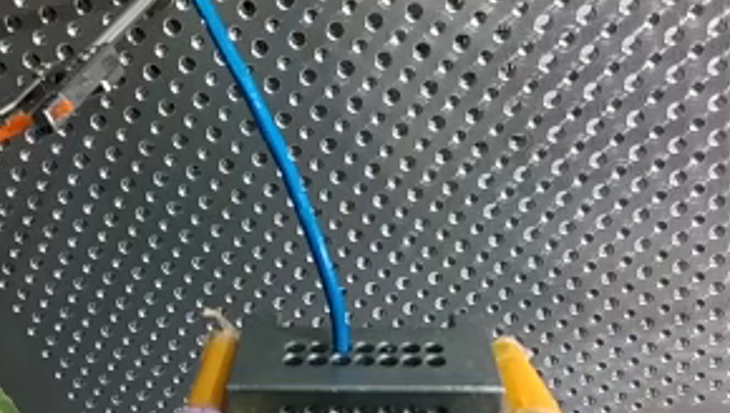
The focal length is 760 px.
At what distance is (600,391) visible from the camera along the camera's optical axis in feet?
1.641

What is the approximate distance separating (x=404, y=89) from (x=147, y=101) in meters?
0.138

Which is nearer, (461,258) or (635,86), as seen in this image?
(635,86)

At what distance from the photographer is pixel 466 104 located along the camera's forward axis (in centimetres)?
40.1

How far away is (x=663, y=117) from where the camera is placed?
399 millimetres

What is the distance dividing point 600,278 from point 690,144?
0.094 metres

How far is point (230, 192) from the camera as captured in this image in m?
0.436

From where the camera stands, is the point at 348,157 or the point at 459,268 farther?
the point at 459,268

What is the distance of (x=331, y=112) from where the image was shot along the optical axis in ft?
1.336

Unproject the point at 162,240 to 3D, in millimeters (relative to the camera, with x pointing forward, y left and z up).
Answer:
(462, 124, -21)

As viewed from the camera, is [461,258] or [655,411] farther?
[655,411]

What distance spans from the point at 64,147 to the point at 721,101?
354 millimetres

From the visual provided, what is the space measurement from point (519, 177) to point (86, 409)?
348 mm

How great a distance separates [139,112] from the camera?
413mm

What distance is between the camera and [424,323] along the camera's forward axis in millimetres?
478

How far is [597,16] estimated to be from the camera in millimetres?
375

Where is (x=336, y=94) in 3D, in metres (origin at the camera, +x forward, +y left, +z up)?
(0.405, 0.015, 0.059)
